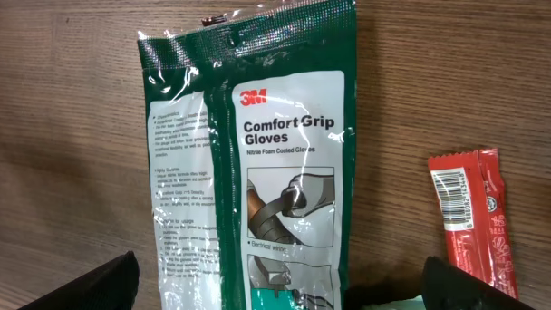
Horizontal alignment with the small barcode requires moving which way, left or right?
right
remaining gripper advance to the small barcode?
6.3 cm
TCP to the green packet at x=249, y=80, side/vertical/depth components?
left 1.7 cm, up 4.5 cm, forward 9.2 cm
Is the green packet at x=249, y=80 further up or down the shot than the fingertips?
up
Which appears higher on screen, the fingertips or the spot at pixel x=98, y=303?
the fingertips
